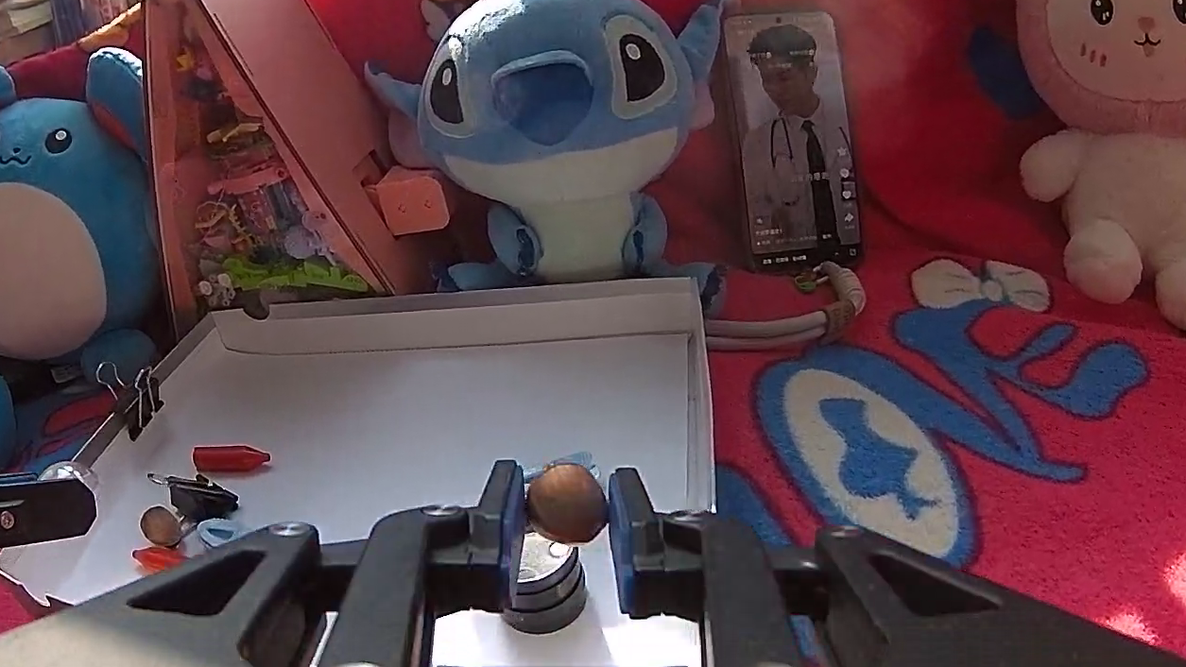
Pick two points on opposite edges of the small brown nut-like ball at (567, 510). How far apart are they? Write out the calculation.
Real span: about 1.5 cm
Opposite edges: (567, 462), (567, 544)
Span in pixels = 544 - 462 = 82 px
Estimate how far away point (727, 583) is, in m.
0.078
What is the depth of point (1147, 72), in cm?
27.5
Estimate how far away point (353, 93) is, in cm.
41.5
